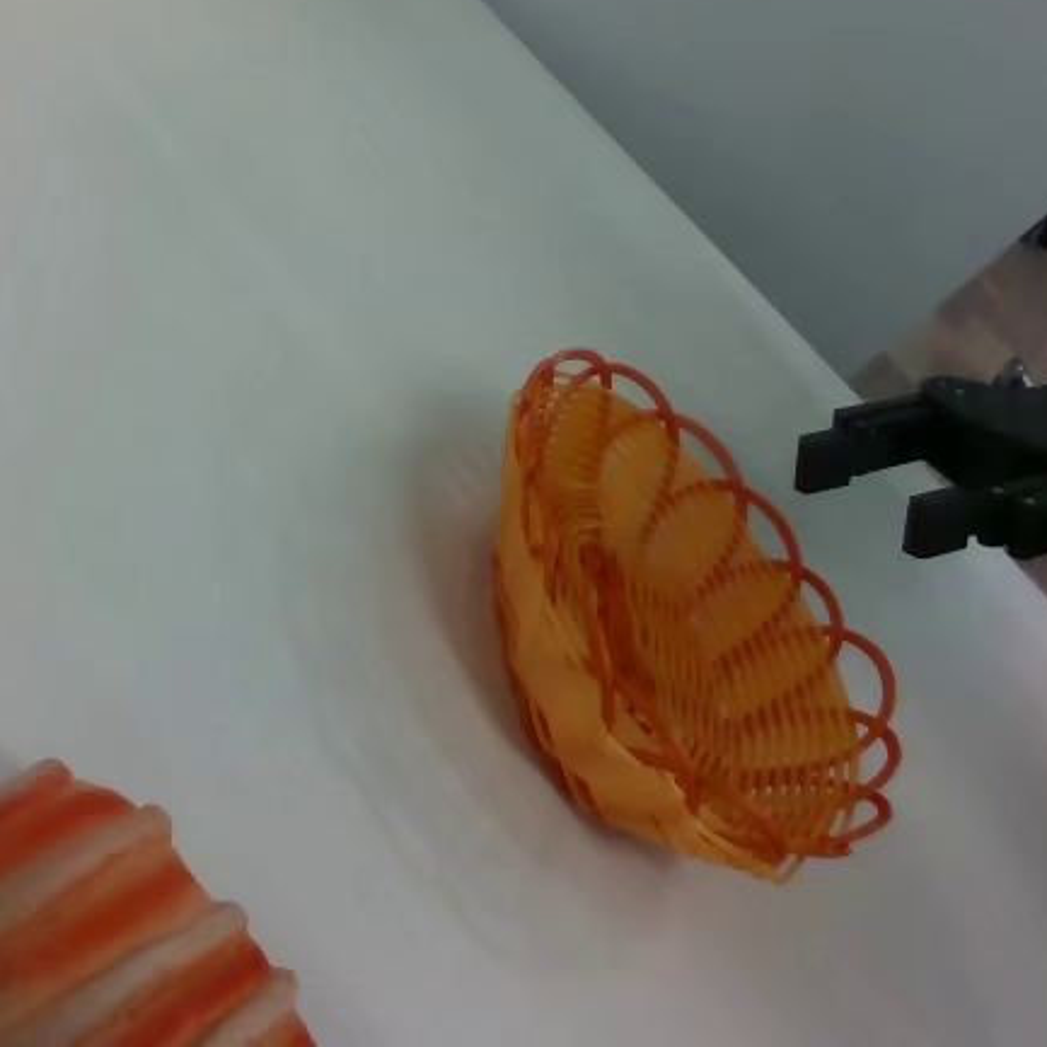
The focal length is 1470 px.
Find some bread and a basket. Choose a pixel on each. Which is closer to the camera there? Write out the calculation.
Bread: pixel (85, 929), depth ≈ 22.4 cm
Basket: pixel (690, 625), depth ≈ 45.6 cm
Depths: 22.4 < 45.6
Answer: bread
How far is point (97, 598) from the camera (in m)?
0.329
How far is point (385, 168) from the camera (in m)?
0.591
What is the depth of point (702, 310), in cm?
72.7
